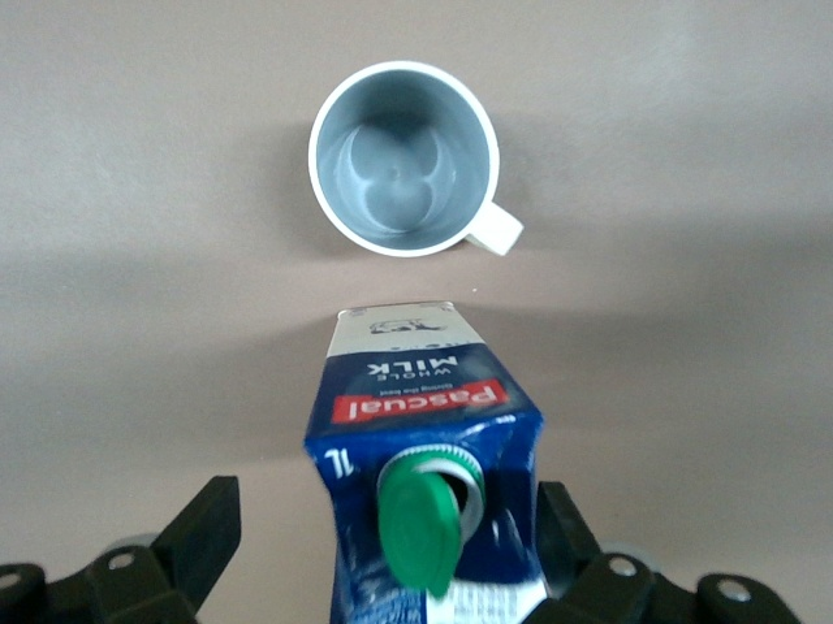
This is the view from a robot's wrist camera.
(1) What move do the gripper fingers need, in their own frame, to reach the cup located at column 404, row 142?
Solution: 0 mm right, 155 mm up and 154 mm forward
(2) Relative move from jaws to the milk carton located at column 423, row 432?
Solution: 11 mm right, 32 mm up and 19 mm back
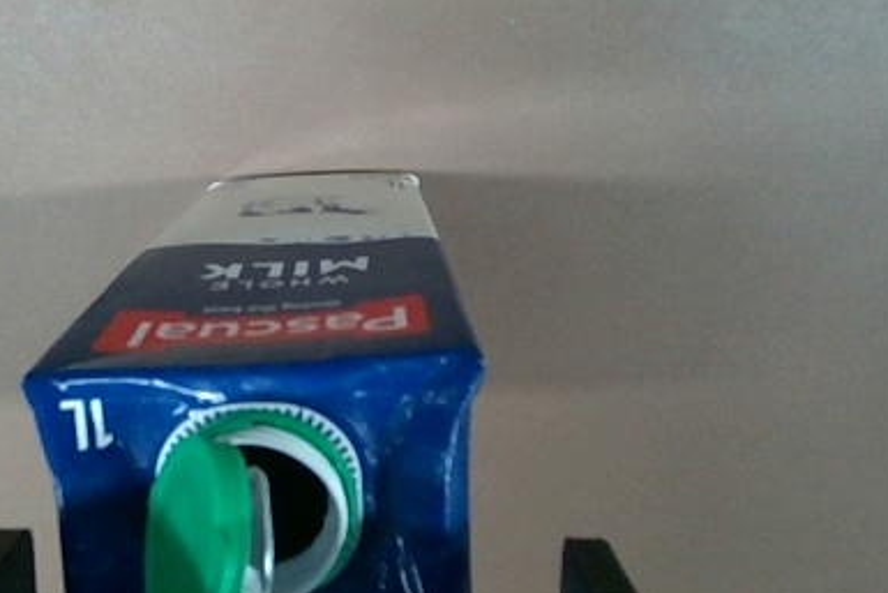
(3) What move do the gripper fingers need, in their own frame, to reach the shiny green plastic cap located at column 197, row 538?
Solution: 11 mm left, 27 mm up and 43 mm back
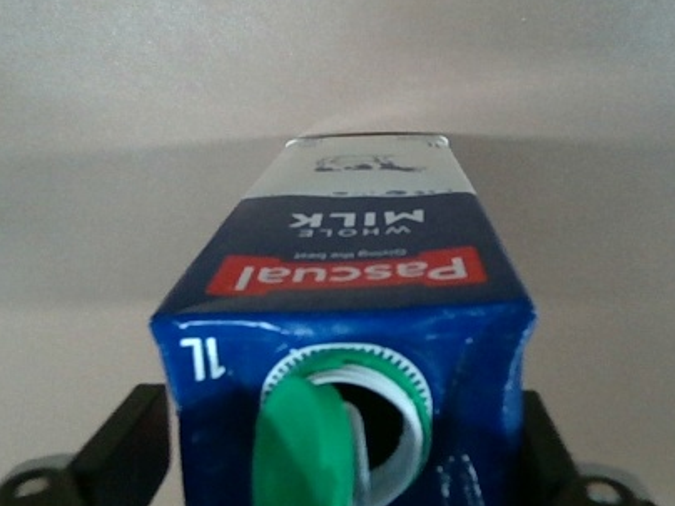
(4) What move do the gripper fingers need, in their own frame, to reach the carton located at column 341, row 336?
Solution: 4 mm right, 39 mm up and 44 mm back
